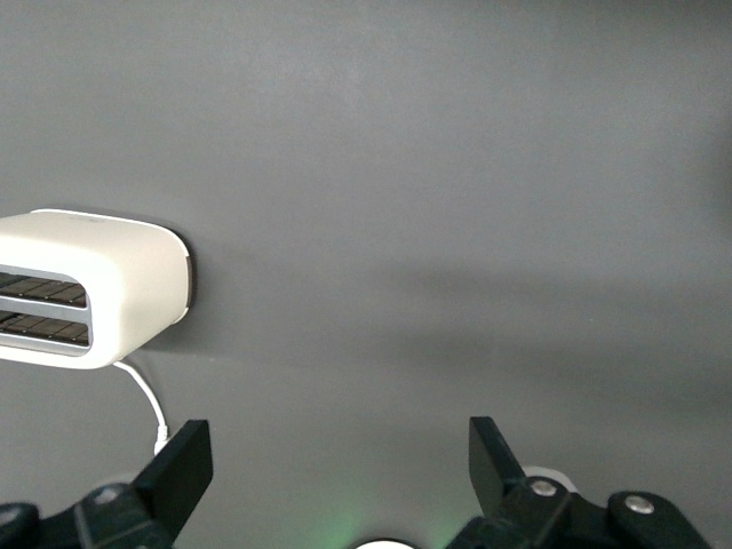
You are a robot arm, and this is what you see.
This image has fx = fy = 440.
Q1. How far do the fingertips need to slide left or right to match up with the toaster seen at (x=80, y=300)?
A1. left: 28.3 centimetres

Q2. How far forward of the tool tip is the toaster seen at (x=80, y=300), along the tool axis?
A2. 28.4 centimetres

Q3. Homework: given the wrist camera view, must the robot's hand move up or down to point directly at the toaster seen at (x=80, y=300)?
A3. up

